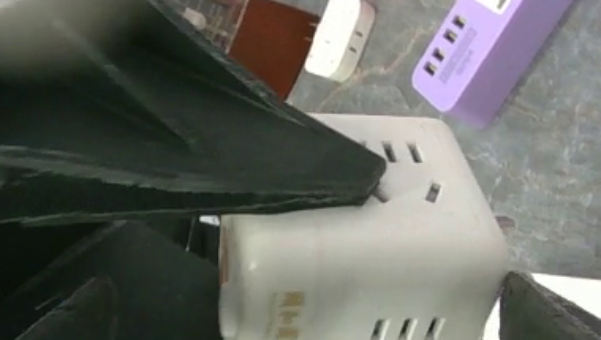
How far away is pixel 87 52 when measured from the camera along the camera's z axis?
147 millimetres

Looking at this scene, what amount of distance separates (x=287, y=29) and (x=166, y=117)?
1.534 feet

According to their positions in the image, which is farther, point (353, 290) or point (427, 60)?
point (427, 60)

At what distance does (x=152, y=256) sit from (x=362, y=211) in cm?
8.2

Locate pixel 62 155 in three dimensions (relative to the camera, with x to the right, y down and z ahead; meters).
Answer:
(-0.043, -0.002, 0.124)

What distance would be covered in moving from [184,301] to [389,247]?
0.076 metres

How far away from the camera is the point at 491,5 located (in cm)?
37.9

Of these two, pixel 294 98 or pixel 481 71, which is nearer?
pixel 481 71

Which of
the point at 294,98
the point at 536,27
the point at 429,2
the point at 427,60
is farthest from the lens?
the point at 294,98

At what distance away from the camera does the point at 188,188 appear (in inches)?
5.19

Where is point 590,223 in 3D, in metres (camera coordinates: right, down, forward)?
(0.139, 0.026, 0.322)

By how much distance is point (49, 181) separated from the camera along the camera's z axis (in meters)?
0.123

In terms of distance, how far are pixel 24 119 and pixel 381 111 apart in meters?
0.369

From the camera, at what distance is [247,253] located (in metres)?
0.135

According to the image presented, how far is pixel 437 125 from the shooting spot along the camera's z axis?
0.171 m

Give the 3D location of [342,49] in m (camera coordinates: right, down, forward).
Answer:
(0.032, -0.091, 0.527)

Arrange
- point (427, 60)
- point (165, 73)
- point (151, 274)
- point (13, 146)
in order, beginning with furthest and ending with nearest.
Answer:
point (427, 60) → point (151, 274) → point (165, 73) → point (13, 146)

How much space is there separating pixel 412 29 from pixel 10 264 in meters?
0.368

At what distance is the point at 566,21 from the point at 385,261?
28.3cm

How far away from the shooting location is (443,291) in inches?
5.56

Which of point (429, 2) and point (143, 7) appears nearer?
point (143, 7)

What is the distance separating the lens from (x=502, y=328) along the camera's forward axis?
145 millimetres

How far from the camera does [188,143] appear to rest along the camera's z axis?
13.9 centimetres
